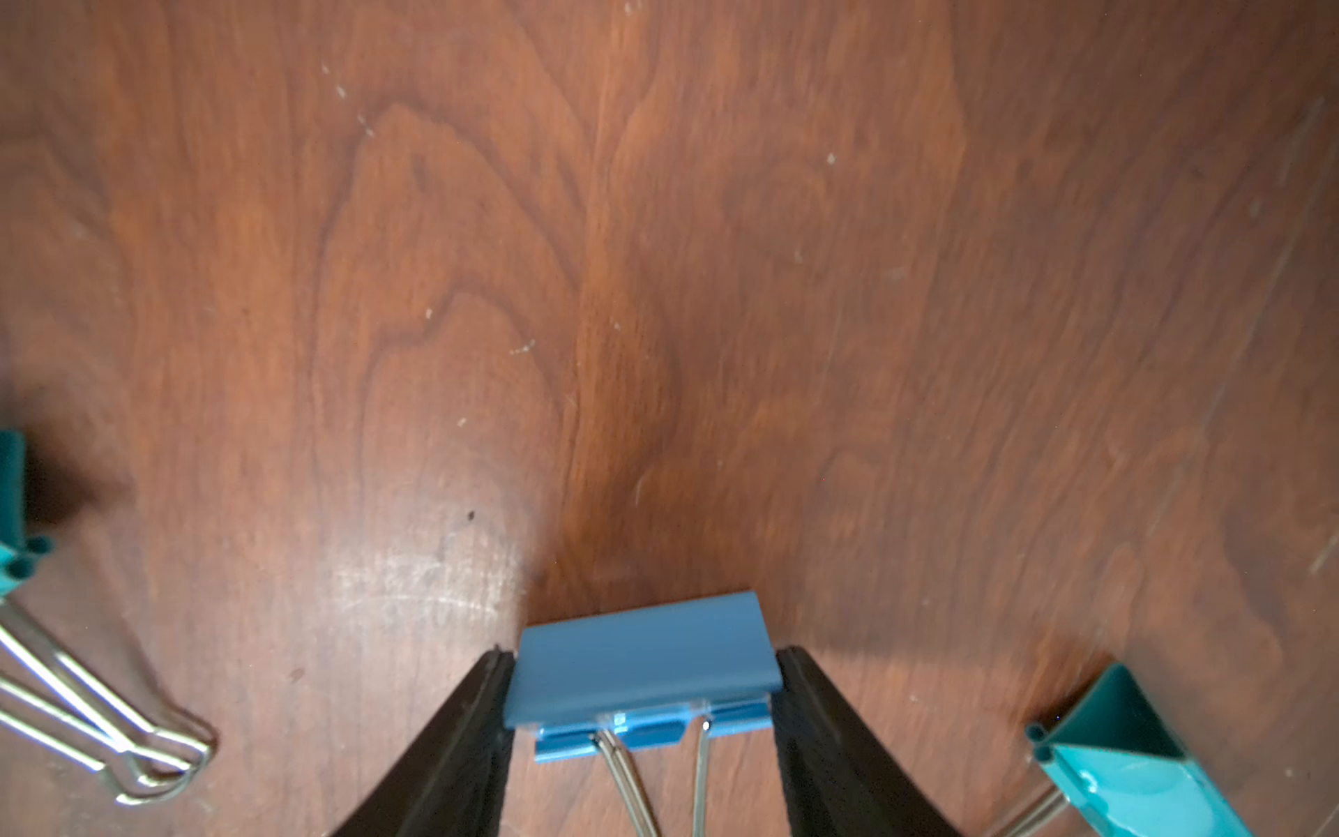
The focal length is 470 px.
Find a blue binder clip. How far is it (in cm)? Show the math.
Pixel: (616, 678)
Endpoints: (536, 743), (770, 705)
Span in the image = √((770 - 536)² + (743 - 705)²) = 237 px
True span ≈ 4.4 cm
Depth = focal length × true span / span in the image = 470 × 4.4 / 237 = 8.7 cm
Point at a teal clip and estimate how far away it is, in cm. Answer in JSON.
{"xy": [1127, 774], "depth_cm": 9.5}
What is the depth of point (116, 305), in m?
0.088
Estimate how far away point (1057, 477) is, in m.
0.097
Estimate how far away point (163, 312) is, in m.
0.088
